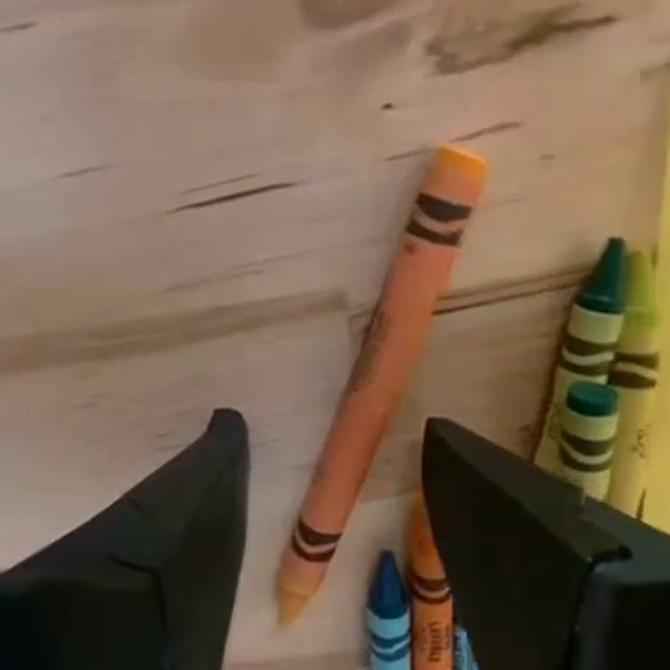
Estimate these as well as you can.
Relative to the gripper, where exactly is the orange crayon located at (414, 283): left/right, above/below, ahead/behind, in mm? No need to be exact. Reply in plain English. -> Looks like 10 mm to the right, 31 mm up and 5 mm back.
In the tool frame, what's the up/down move from the current aim to the blue crayon located at (386, 599), in mm? No need to be exact. Tell me briefly. -> Target offset 31 mm down.
How far am I from the yellow crayon located at (637, 358), measured at the fingertips, in mm? No need to be exact. Tell me briefly. -> Looks like 52 mm.
How far must the arm move sideways so the gripper is aligned with the blue crayon located at (386, 599), in mm? No need to be exact. Tell me briefly. -> Approximately 10 mm to the right.
